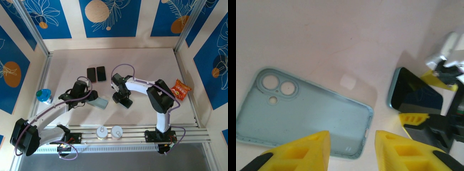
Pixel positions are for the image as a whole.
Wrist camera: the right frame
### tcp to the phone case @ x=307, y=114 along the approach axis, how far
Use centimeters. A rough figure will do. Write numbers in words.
six centimetres

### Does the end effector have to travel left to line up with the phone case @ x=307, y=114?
yes

